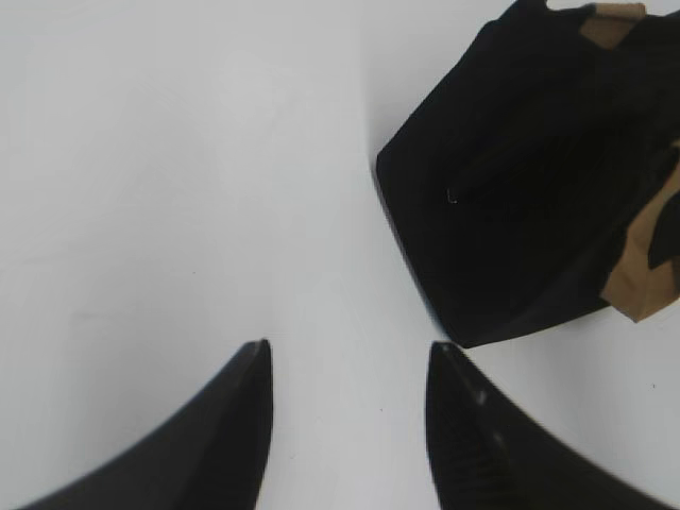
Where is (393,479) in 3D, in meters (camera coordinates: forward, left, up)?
(0.283, -0.027, -0.129)

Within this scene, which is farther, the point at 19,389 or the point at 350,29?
the point at 350,29

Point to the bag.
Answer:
[531,181]

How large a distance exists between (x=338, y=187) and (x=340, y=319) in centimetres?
9.0

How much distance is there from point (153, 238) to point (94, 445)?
116 mm

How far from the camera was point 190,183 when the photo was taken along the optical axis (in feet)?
1.094

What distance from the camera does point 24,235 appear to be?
305 mm

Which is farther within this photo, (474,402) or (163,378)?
(163,378)

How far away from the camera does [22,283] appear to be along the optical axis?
295 millimetres

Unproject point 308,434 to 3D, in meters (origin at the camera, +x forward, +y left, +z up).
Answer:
(0.285, 0.019, -0.105)

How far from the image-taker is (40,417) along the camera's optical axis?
0.270 meters

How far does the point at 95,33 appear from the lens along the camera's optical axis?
0.369 meters

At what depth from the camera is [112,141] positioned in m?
0.337

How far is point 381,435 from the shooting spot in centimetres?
29.1

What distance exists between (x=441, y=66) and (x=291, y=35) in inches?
4.56

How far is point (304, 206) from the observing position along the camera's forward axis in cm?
33.8

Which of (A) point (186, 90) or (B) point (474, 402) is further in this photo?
(A) point (186, 90)

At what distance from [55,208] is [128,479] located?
291 mm
